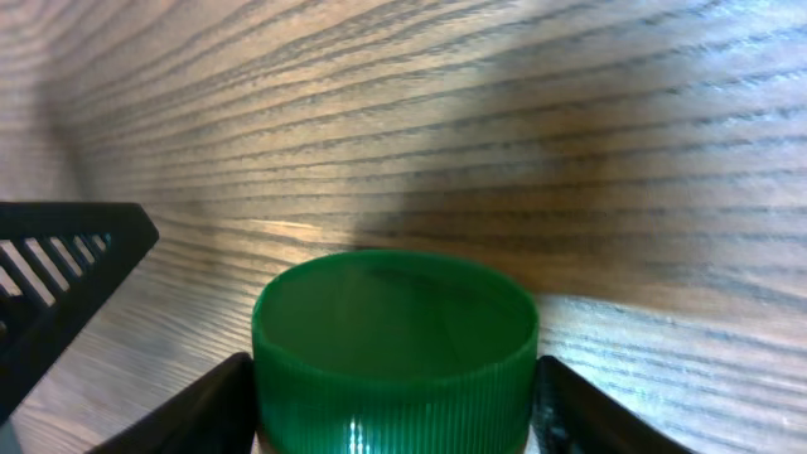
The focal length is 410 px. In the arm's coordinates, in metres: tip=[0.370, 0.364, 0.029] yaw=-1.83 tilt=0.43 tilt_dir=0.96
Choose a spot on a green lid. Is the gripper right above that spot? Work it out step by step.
Green lid: pixel (396, 329)
Where the gripper would land: (451, 302)
Error right in the picture ≈ 0.002 m
Error up in the picture ≈ 0.016 m, ignoring height (the point only appears below the landing spot because of the viewpoint)
Picture right, in the arm's axes = (cos(yaw), sin(yaw)) = (cos(-1.83), sin(-1.83)) = (-0.256, -0.967)
Picture up, in the arm's axes = (-sin(yaw), cos(yaw)) = (0.967, -0.256)
Move = error right × picture right + error up × picture up = 0.002 × (-0.256, -0.967) + 0.016 × (0.967, -0.256) = (0.015, -0.006) m
Target = tip + move = (0.370, 0.364) + (0.015, -0.006) = (0.385, 0.358) m
Distance to move = √(0.015² + (-0.006)²) = 0.016 m
Lined up (within 0.02 m)? 0.016 < 0.02, so yes
